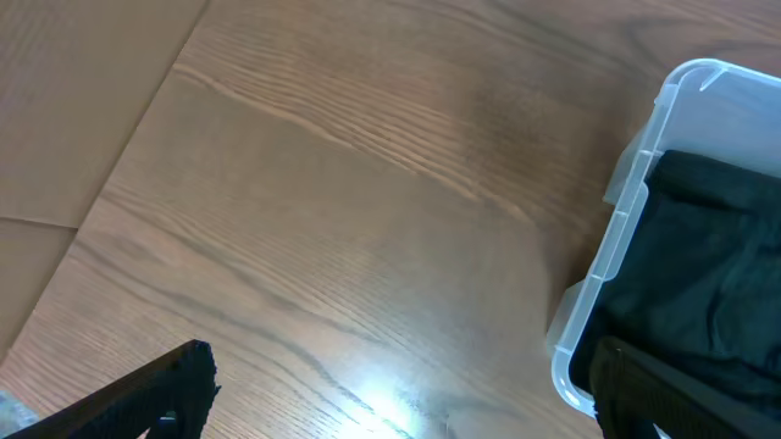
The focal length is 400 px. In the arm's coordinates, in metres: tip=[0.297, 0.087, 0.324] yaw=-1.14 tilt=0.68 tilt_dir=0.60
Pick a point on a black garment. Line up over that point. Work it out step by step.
Black garment: pixel (690, 300)
Going straight down, the gripper lands at: (434, 317)
Offset right in the picture ≈ 0.222 m
Offset up in the picture ≈ 0.018 m
Picture right, in the arm's axes = (cos(yaw), sin(yaw)) = (cos(-1.14), sin(-1.14)) = (0.418, -0.909)
Picture up, in the arm's axes = (-sin(yaw), cos(yaw)) = (0.909, 0.418)
Move = offset right × picture right + offset up × picture up = 0.222 × (0.418, -0.909) + 0.018 × (0.909, 0.418) = (0.109, -0.194) m
Target = tip + move = (0.297, 0.087) + (0.109, -0.194) = (0.406, -0.107) m
Distance to move = √(0.109² + (-0.194)²) = 0.223 m
Already lined up (within 0.02 m)? 0.223 ≥ 0.02, so no
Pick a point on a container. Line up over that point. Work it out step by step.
Container: pixel (714, 121)
Going straight down, the gripper lands at: (434, 317)
Offset right in the picture ≈ 0.253 m
Offset up in the picture ≈ 0.175 m
Picture right, in the arm's axes = (cos(yaw), sin(yaw)) = (cos(-1.14), sin(-1.14)) = (0.418, -0.909)
Picture up, in the arm's axes = (-sin(yaw), cos(yaw)) = (0.909, 0.418)
Move = offset right × picture right + offset up × picture up = 0.253 × (0.418, -0.909) + 0.175 × (0.909, 0.418) = (0.265, -0.157) m
Target = tip + move = (0.297, 0.087) + (0.265, -0.157) = (0.562, -0.070) m
Distance to move = √(0.265² + (-0.157)²) = 0.308 m
Already lined up (within 0.02 m)? 0.308 ≥ 0.02, so no
